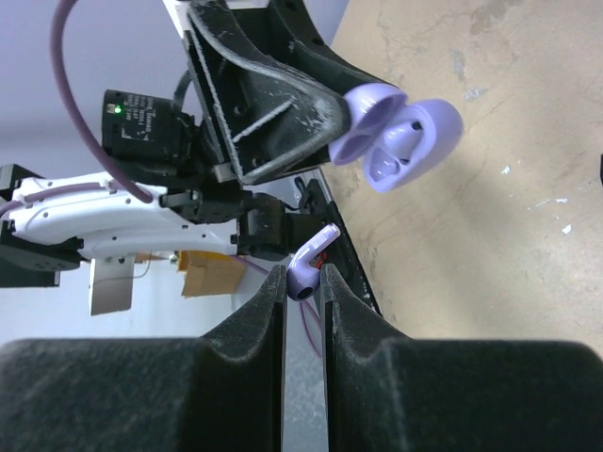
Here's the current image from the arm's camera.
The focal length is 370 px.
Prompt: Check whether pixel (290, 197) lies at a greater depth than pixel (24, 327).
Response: No.

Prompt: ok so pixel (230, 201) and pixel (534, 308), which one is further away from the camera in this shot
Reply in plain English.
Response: It would be pixel (230, 201).

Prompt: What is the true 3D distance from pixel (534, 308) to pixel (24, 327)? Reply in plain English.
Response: Straight line: 263.4 cm.

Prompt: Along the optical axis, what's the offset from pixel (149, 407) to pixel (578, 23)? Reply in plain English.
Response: Depth difference is 23.5 cm.

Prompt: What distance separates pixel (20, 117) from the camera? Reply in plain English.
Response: 60.9 cm or so.

